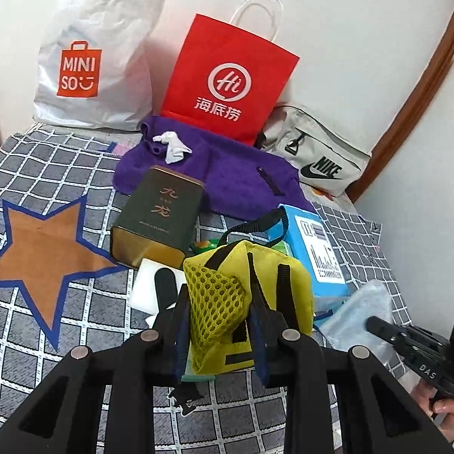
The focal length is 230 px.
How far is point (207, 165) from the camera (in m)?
0.416
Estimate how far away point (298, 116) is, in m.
0.481
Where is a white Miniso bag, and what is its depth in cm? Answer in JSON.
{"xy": [97, 55], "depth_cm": 24.9}
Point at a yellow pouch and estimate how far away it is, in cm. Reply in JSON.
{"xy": [270, 263], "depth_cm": 12.9}
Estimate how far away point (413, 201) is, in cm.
55.8
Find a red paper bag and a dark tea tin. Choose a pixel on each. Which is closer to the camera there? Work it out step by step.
Red paper bag: pixel (227, 78), depth ≈ 38.7 cm
Dark tea tin: pixel (158, 215), depth ≈ 23.1 cm
Compare the depths: 23.1 < 38.7
Answer: dark tea tin
